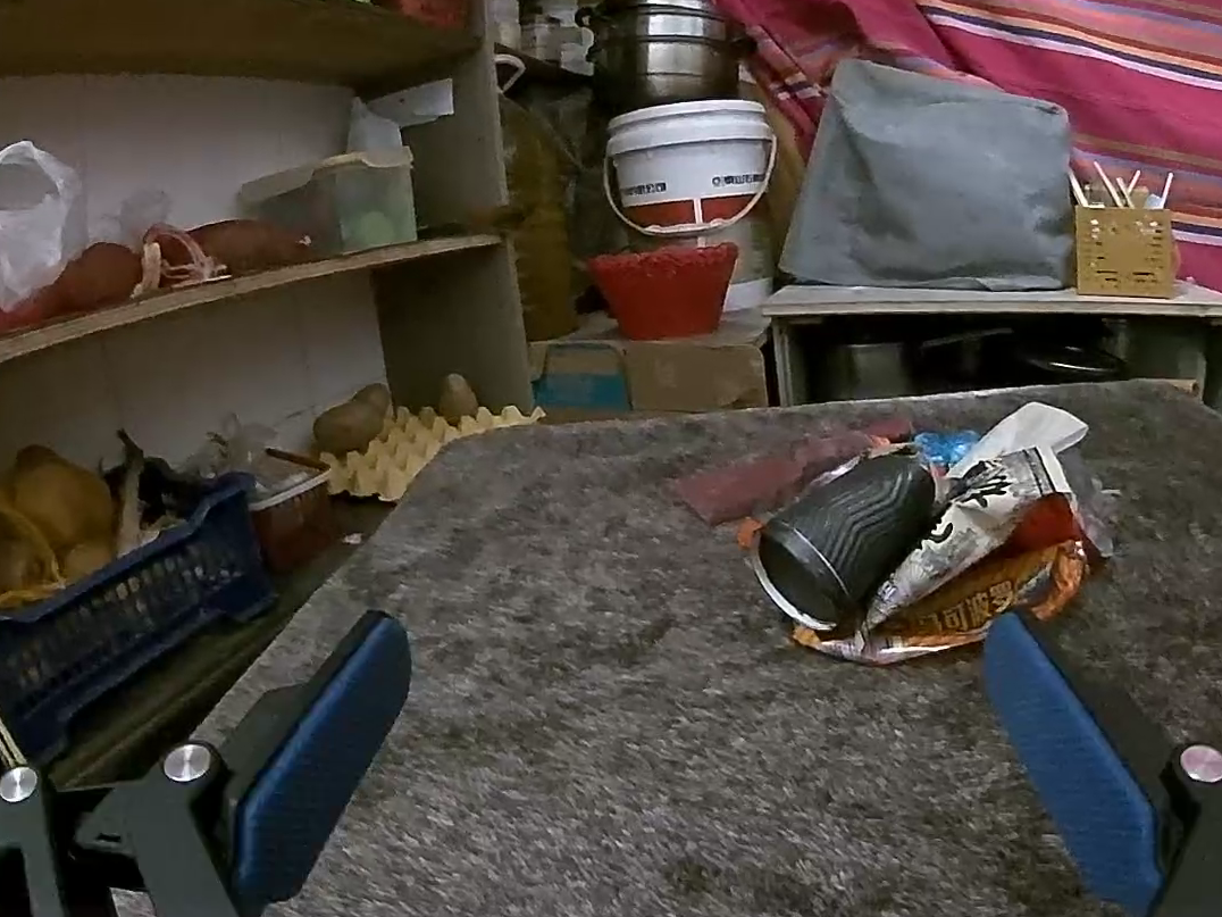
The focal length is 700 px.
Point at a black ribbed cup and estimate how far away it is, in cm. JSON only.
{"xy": [847, 535], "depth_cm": 29.4}
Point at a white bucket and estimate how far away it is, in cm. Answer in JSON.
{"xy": [688, 164], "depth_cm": 113.6}
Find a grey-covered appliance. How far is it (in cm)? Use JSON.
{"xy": [932, 186], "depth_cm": 99.0}
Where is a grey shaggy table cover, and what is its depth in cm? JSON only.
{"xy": [649, 789], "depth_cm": 23.8}
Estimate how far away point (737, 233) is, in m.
1.192
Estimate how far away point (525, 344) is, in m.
1.001
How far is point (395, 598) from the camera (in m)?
0.388
